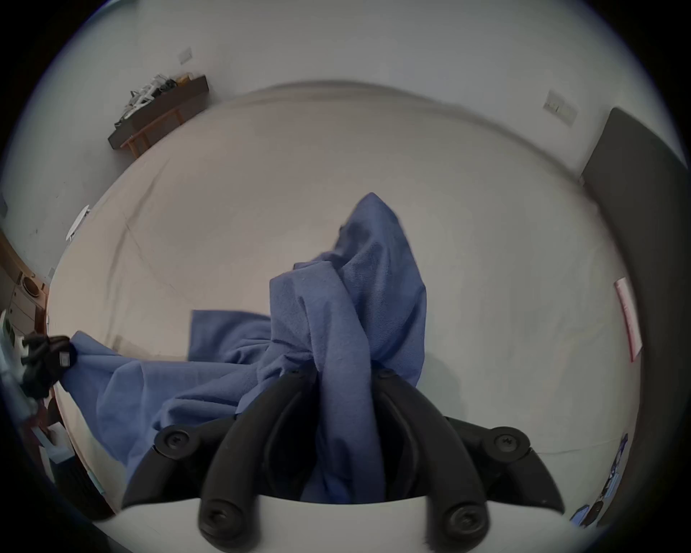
- Any idea how far the point at x=244, y=245 is from the point at x=335, y=421, in metres? Format: JSON
- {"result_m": 0.209}
- Which of the point at x=436, y=332 and the point at x=244, y=245 is at the front, depth-wise? Format: JSON
- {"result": "point at x=436, y=332"}
- Please report the distance between the lens and the point at x=364, y=417. (in metres) Format: JSON
- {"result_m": 0.075}
- Work out how far the point at x=417, y=186 is from the camera's viewpoint. (in metres) Format: JSON
- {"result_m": 0.282}
- Which of the point at x=356, y=171 and the point at x=390, y=114 is at the front, depth-wise? Format: JSON
- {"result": "point at x=356, y=171"}
- If I'm looking through this camera, how far away is the point at x=335, y=421, in metres? Format: JSON
- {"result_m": 0.075}
- what is distance between the point at x=436, y=332 and the point at x=417, y=186
(in metres) Format: JSON
- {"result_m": 0.220}
